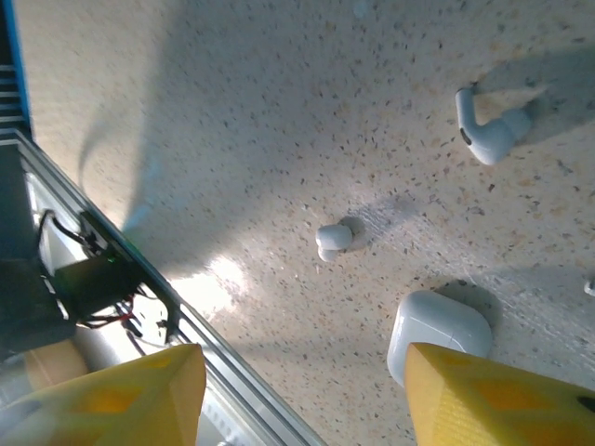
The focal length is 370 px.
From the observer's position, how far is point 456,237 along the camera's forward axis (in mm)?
170

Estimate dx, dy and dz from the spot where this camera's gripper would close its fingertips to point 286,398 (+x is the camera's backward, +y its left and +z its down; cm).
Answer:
(-20.6, 1.1, 10.7)

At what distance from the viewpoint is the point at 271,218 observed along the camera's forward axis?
24.7 centimetres

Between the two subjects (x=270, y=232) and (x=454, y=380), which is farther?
(x=270, y=232)

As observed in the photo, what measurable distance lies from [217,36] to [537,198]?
0.203 meters

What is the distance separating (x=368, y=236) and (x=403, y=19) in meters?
0.106

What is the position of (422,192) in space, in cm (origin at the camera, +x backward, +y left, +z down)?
(-17.5, -5.9, -1.6)

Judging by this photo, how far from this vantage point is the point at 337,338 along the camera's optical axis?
0.789ft

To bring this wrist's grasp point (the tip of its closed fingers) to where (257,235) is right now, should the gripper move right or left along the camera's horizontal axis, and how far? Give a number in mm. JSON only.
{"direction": "left", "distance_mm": 31}

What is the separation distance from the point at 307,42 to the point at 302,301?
0.529 feet

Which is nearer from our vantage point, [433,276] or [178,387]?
[178,387]

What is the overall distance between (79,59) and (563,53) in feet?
1.312

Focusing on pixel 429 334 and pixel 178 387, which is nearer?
pixel 178 387

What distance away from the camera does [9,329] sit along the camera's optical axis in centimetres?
32.1

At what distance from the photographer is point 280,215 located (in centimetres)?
24.1

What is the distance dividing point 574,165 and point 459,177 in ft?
0.136

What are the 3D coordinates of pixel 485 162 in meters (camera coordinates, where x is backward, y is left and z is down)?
(-0.143, -0.074, -0.026)

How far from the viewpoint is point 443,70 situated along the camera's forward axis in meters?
0.153

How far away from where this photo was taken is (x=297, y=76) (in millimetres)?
201

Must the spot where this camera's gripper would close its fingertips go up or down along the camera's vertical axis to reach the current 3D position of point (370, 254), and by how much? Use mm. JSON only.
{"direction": "up", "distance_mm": 19}

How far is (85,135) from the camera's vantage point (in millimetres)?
400

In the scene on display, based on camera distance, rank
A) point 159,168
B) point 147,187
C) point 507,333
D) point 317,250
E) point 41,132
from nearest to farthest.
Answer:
point 507,333, point 317,250, point 159,168, point 147,187, point 41,132

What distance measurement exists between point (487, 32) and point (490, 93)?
2.3 centimetres

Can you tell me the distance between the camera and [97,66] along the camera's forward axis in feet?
1.112

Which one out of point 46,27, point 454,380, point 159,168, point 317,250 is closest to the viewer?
point 454,380

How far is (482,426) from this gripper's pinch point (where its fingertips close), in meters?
0.046

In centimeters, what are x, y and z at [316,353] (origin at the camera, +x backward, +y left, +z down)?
(-25.9, -1.3, 9.0)
